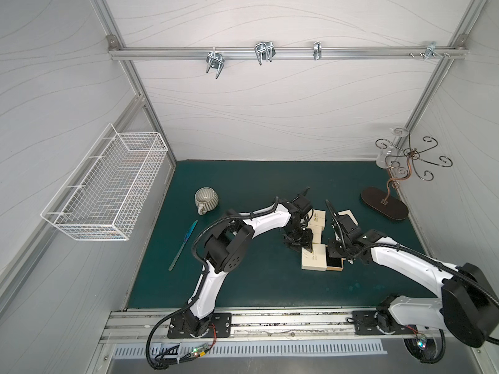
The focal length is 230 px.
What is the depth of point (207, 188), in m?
1.039
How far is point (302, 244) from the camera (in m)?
0.810
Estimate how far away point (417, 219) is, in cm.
107.4
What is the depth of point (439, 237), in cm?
93.5
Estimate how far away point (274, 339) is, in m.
0.728
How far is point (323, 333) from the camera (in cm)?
74.1
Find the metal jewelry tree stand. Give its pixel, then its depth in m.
(403, 155), 0.824 m
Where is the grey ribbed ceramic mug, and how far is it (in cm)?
(206, 197), 107.4 cm
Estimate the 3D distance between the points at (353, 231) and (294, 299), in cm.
33.5
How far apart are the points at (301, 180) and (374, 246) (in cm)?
62.6
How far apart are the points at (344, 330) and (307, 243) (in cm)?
29.6
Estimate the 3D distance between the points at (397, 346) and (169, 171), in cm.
122.4
